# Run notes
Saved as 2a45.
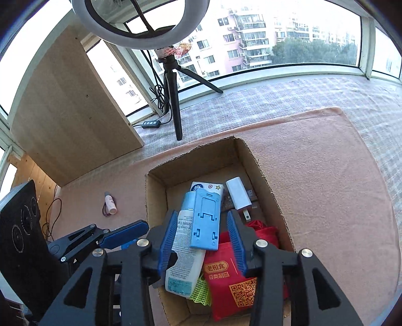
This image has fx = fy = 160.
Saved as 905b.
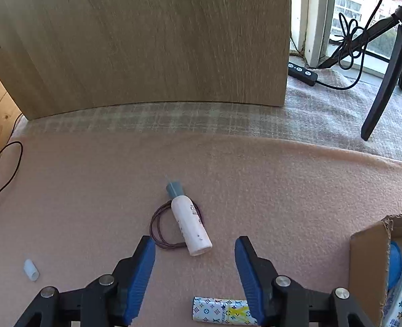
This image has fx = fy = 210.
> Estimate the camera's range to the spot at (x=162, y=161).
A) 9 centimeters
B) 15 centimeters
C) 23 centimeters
C
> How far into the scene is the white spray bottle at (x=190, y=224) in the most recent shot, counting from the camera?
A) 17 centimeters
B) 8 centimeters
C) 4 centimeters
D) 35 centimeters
A
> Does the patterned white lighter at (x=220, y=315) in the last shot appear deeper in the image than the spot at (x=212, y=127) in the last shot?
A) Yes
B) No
B
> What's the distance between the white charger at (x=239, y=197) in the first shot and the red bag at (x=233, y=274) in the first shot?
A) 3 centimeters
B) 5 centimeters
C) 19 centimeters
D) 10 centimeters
D
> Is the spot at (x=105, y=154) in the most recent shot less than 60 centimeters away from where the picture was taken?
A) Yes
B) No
A
